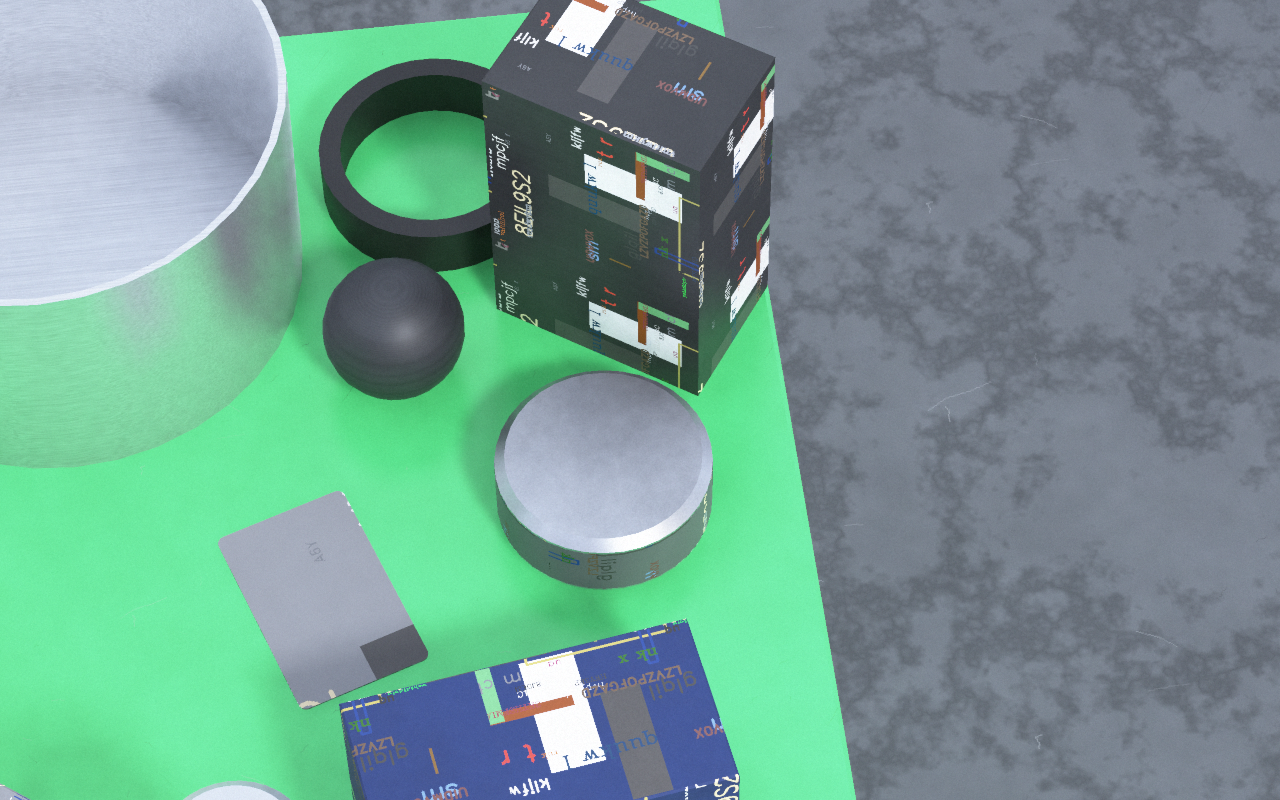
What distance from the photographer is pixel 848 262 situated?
2405mm

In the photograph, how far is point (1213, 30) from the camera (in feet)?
8.231

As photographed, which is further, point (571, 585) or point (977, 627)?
point (977, 627)

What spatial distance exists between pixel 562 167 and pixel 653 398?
0.102 meters

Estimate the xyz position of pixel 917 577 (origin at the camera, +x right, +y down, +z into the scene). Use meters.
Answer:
(0.165, 0.106, 2.274)

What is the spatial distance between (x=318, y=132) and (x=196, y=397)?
155 mm

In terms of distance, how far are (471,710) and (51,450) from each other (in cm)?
23.8

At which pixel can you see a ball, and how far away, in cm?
(393, 328), 149.5 cm

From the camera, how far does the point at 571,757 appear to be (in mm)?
1363

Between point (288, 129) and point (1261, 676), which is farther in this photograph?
point (1261, 676)

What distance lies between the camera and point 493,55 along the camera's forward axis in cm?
163.9

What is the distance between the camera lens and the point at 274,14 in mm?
2523

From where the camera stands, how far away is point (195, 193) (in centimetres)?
159.3

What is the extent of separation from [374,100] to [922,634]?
0.756m

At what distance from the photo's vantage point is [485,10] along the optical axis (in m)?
2.523

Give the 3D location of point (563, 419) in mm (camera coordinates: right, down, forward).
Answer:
(-30, 8, 1490)

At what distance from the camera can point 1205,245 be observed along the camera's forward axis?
2410 mm

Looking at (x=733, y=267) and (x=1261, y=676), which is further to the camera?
(x=1261, y=676)
